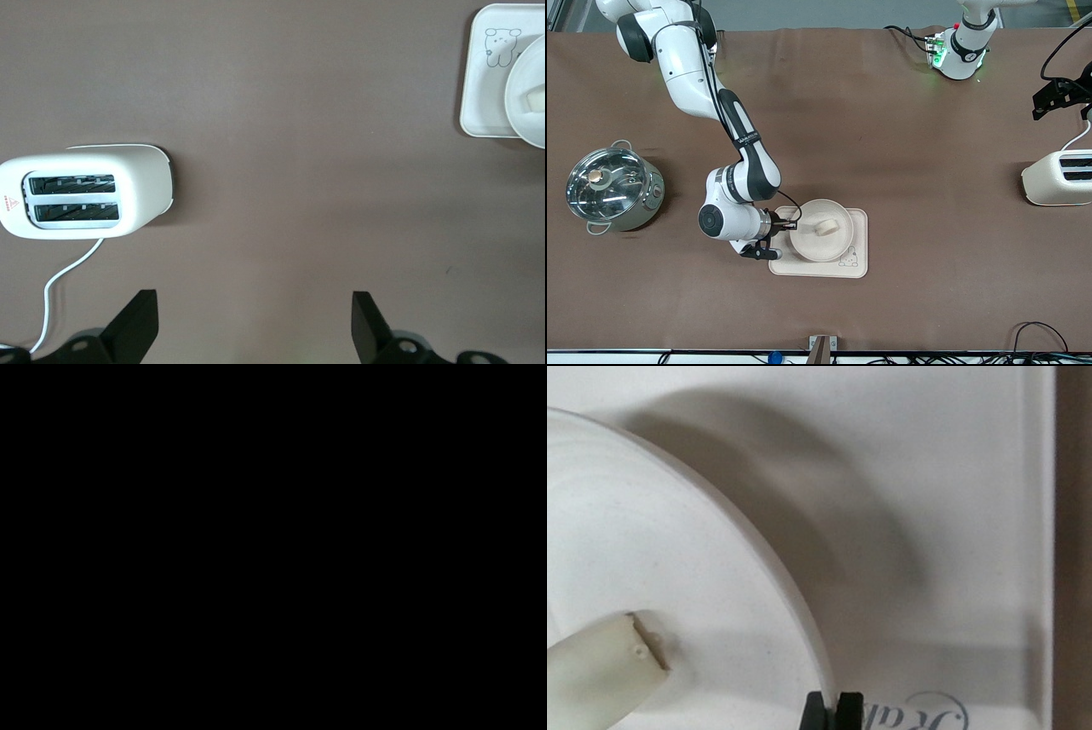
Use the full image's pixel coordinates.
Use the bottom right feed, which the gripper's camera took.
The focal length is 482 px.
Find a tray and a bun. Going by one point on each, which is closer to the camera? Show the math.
Tray: at (963, 492), depth ≈ 15.2 cm
Bun: at (582, 680), depth ≈ 18.4 cm
Compare the depths: 15.2 < 18.4
Closer to the camera: tray
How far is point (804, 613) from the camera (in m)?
0.151
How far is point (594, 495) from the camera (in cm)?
18.5
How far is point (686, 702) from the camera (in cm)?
21.2
